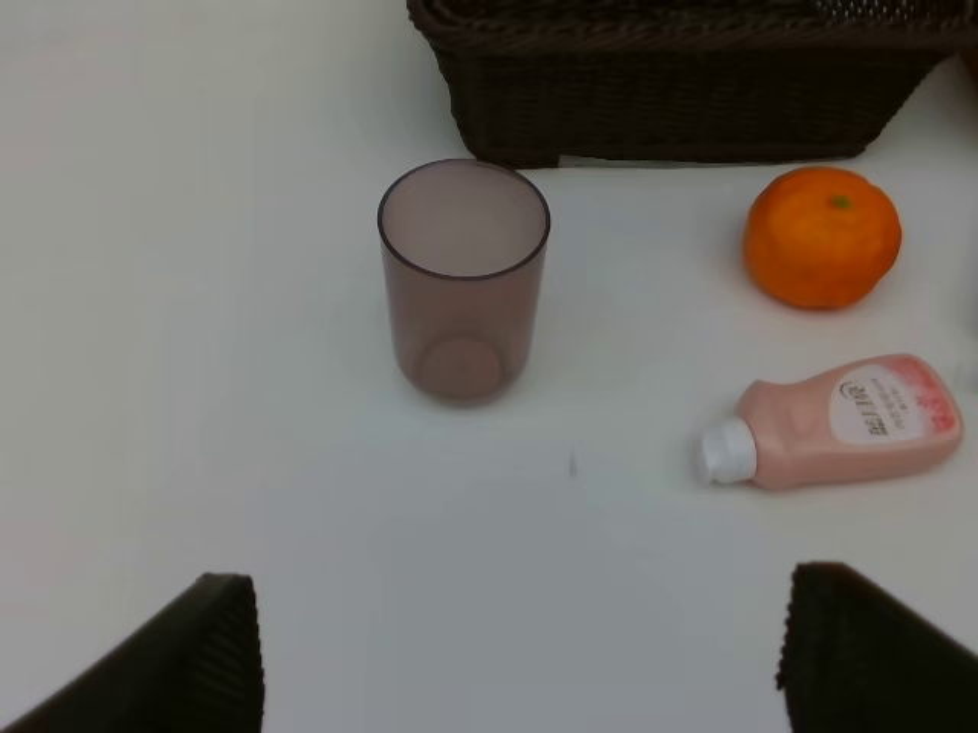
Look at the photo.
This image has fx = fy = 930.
To push the pink bottle seen at (x=848, y=426) away from the cup seen at (x=462, y=278), should I put my hand on the left or right side of the pink bottle seen at (x=848, y=426), as seen from the camera?
Answer: left
After a horizontal flip of the picture, would the pink bottle seen at (x=848, y=426) sit further to the left or right than the cup seen at (x=462, y=278)?
Answer: left
